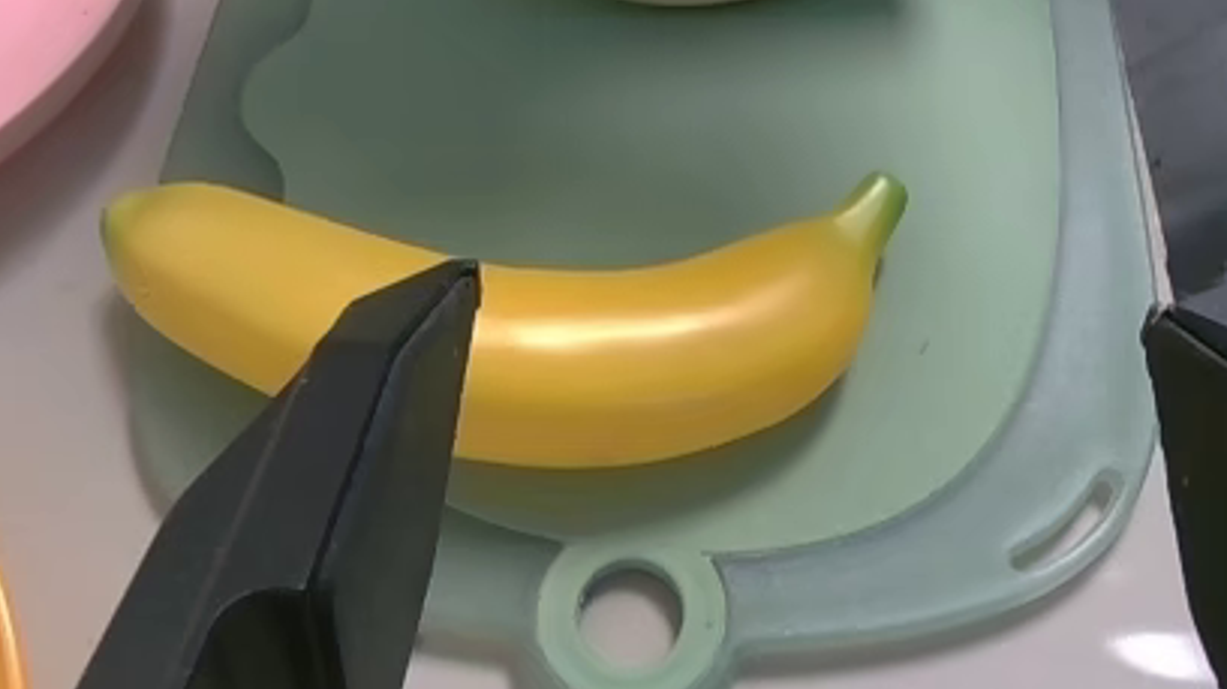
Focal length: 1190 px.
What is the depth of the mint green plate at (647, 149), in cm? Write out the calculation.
Actual span ~ 19.1 cm
Edge pixels: (313, 209), (1118, 65)
Apparent span = sqrt((1118 - 313)**2 + (209 - 65)**2) = 818 px
Distance from the camera = focal length * actual span / apparent span = 1190 * 19.1 / 818 = 27.8 cm
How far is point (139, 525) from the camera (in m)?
0.225
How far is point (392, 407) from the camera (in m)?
0.096
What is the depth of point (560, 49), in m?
0.283
